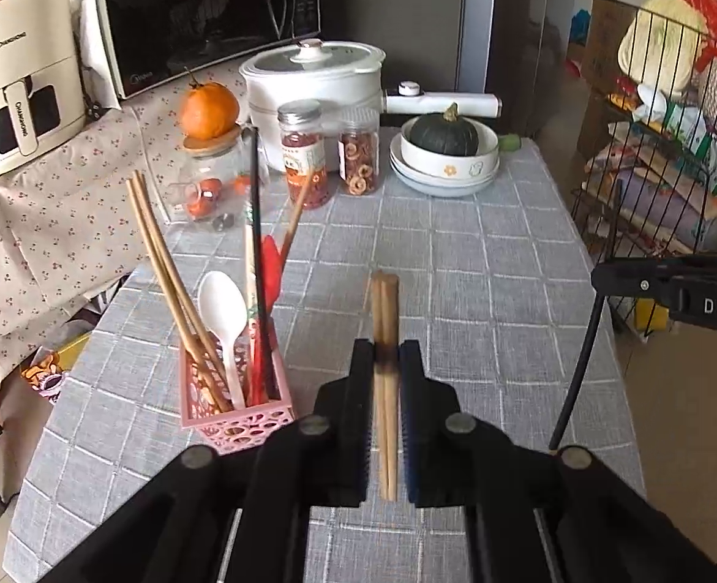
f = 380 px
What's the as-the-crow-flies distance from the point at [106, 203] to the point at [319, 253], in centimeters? ~43.2 cm.
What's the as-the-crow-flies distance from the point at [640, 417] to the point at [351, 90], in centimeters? ~74.9 cm.
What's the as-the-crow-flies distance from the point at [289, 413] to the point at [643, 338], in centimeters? ~63.5 cm.
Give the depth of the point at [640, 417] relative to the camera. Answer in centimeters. ~52.3 cm.
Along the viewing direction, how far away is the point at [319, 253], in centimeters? ~46.1 cm.
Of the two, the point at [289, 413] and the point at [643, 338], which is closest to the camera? The point at [289, 413].
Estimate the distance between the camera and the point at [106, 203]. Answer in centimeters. ~55.5 cm.
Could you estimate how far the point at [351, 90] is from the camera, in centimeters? ~47.7 cm.
